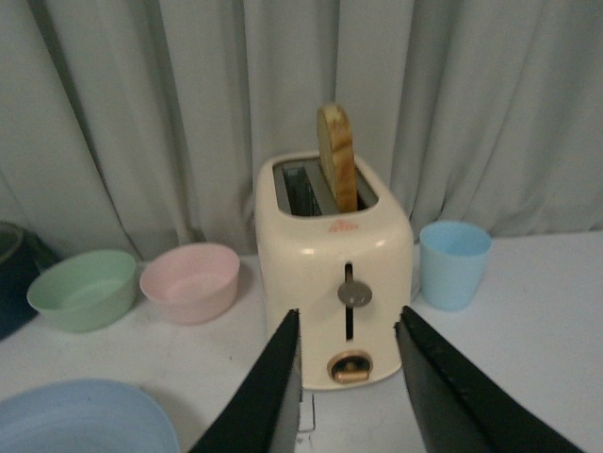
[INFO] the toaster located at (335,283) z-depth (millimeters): 274
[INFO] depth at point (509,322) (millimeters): 411
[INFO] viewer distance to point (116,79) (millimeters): 399
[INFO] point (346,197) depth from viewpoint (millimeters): 327
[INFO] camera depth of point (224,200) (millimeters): 473
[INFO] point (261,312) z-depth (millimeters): 445
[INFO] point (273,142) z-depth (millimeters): 433
